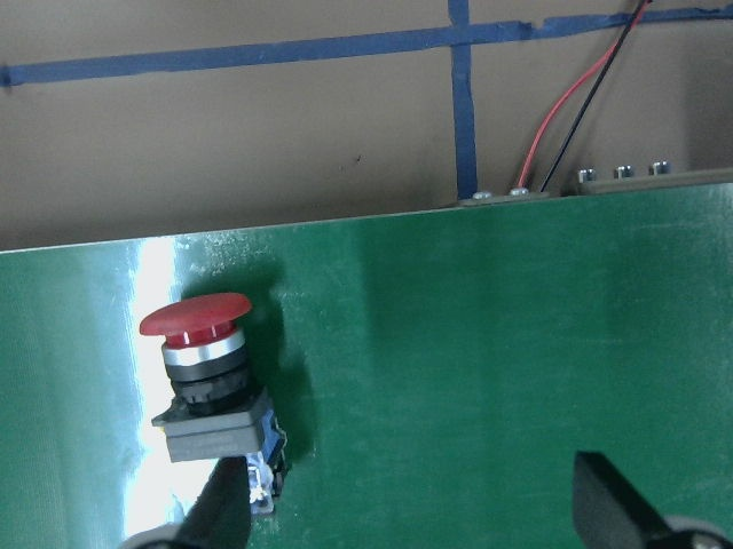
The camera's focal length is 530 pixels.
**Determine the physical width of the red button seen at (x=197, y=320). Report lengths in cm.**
The estimated width of the red button seen at (x=197, y=320) is 1.9 cm.

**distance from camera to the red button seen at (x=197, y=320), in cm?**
The red button seen at (x=197, y=320) is at a depth of 18.9 cm.

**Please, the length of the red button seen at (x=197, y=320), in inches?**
Measured end to end, the red button seen at (x=197, y=320) is approximately 1.5 in.

